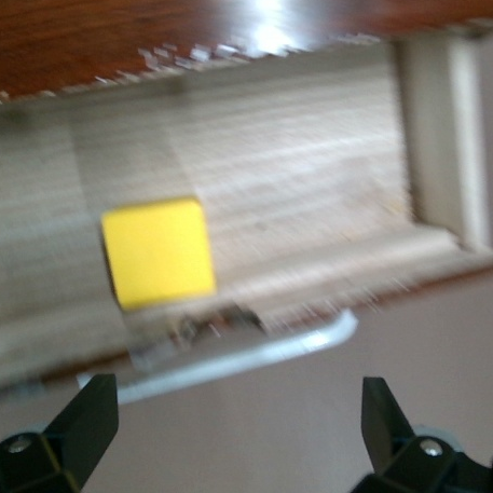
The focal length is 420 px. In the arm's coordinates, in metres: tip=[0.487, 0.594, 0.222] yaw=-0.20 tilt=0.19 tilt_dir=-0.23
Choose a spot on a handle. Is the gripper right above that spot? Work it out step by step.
Handle: at (247, 353)
Spot straight below the gripper: (228, 337)
Gap right in the picture ≈ 0.014 m
Gap up in the picture ≈ -0.023 m
Picture right, in the arm's axes = (cos(yaw), sin(yaw)) = (cos(-0.20), sin(-0.20)) = (0.980, -0.199)
Picture up, in the arm's axes = (-sin(yaw), cos(yaw)) = (0.199, 0.980)
Move = gap right · picture right + gap up · picture up = 0.014 · (0.980, -0.199) + (-0.023) · (0.199, 0.980) = (0.009, -0.025) m
Goal = tip + move = (0.487, 0.594) + (0.009, -0.025) = (0.496, 0.569) m
Distance to move = √(0.009² + (-0.025)²) = 0.027 m
Lined up (within 0.02 m)? 0.027 ≥ 0.02, so no
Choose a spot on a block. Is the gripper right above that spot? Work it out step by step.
Block: at (159, 251)
Spot straight below the gripper: (228, 337)
Gap right in the picture ≈ -0.034 m
Gap up in the picture ≈ 0.043 m
Picture right, in the arm's axes = (cos(yaw), sin(yaw)) = (cos(-0.20), sin(-0.20)) = (0.980, -0.199)
Picture up, in the arm's axes = (-sin(yaw), cos(yaw)) = (0.199, 0.980)
Move = gap right · picture right + gap up · picture up = -0.034 · (0.980, -0.199) + 0.043 · (0.199, 0.980) = (-0.025, 0.049) m
Goal = tip + move = (0.487, 0.594) + (-0.025, 0.049) = (0.462, 0.643) m
Distance to move = √((-0.025)² + 0.049²) = 0.055 m
Lined up (within 0.02 m)? 0.055 ≥ 0.02, so no
